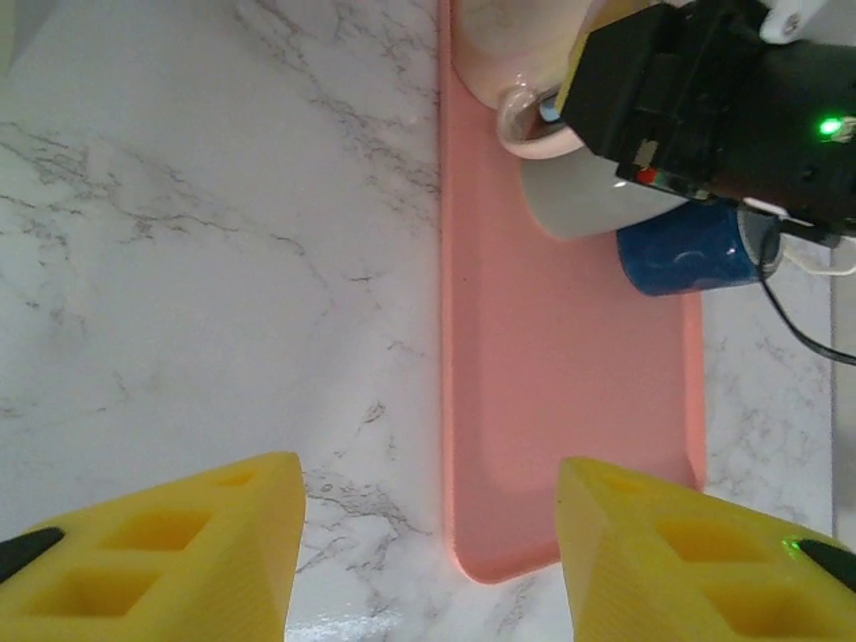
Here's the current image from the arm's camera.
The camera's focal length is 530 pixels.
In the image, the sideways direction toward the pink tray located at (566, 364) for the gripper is right.
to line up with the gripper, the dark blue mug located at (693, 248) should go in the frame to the left.
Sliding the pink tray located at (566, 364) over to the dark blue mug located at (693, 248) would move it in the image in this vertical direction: up.
